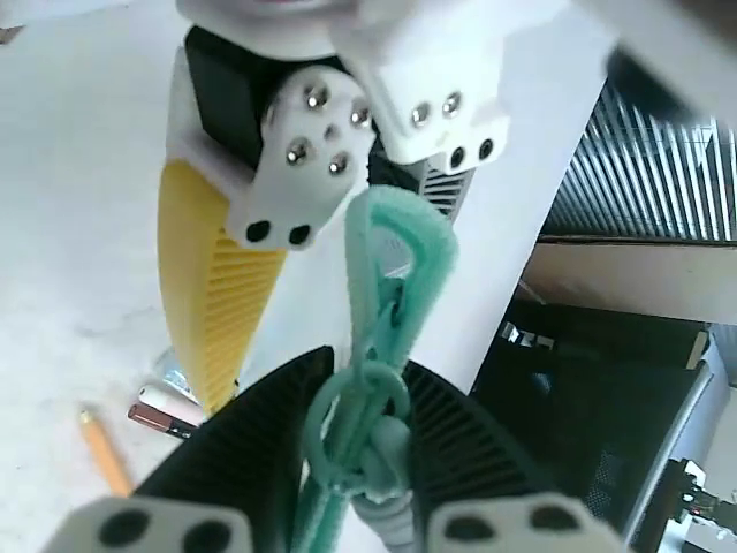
Query: Pixel [513, 116]: less than 90 centimetres from camera?
Result: yes
Query: From where this photo was taken, how far away is the dark red pen seen at [162, 417]? (in centimetres) Number only.
Result: 33.0
Query: Range to pixel [301, 288]? (in centimetres) Number only.
Result: 38.9
Query: Estimate depth: pixel [5, 416]. (in centimetres) Number only.
Result: 27.2
Query: How far apart, point to point, are pixel [513, 116] and the dark red pen seen at [162, 417]? (in centimetres) Number only.
Result: 42.0
Query: Guess how far pixel [69, 322] is from the lens. (in centimetres) Number only.
Result: 28.3
